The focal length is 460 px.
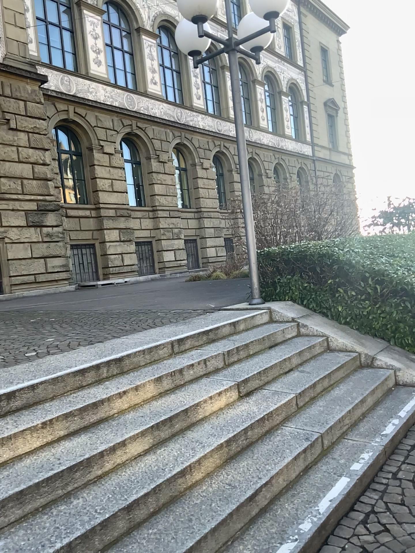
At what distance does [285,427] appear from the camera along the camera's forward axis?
129 inches

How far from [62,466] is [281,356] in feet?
7.96

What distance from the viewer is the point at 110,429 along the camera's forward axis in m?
2.77

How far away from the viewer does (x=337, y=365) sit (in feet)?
14.3

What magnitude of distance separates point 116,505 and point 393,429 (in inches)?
86.9

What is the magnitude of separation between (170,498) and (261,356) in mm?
1999

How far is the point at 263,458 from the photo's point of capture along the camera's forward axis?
288 centimetres

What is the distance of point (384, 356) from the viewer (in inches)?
187

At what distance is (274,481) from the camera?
2.66m

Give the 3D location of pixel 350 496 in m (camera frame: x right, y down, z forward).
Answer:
(0.85, 1.34, 2.71)

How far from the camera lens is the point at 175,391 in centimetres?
343

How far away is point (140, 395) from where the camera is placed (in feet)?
10.6

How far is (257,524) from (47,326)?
333 centimetres

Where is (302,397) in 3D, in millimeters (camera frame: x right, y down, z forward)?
(776, 1026, 3709)

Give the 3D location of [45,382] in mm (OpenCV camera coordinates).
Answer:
(-1081, 751, 3080)

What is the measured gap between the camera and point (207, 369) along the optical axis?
387 centimetres

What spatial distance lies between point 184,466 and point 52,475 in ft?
2.32
